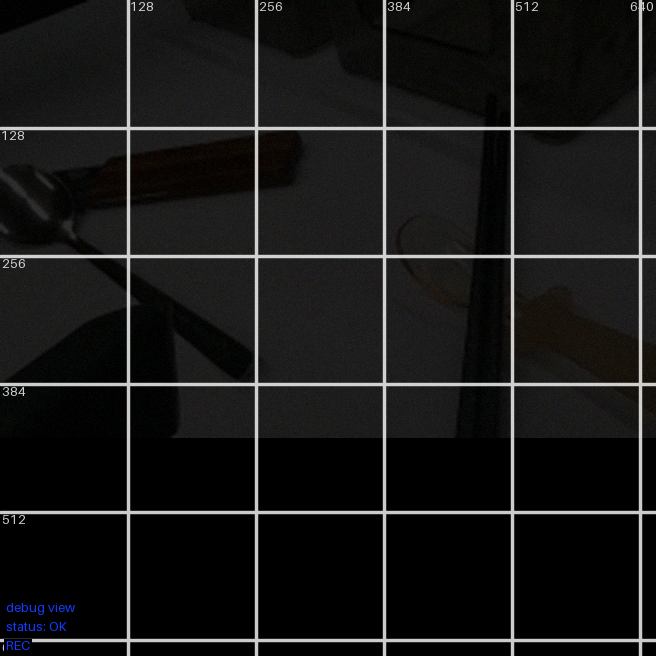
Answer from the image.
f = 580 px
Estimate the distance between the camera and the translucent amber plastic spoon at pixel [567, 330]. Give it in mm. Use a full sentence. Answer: The estimated depth of the translucent amber plastic spoon at pixel [567, 330] from the camera is 163 mm.
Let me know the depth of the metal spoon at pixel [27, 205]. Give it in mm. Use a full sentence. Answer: Looking through the camera, the metal spoon at pixel [27, 205] is about 254 mm away.
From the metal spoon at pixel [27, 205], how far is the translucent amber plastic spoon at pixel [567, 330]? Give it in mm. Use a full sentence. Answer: The translucent amber plastic spoon at pixel [567, 330] lies at a distance from the metal spoon at pixel [27, 205] of about 233 mm.
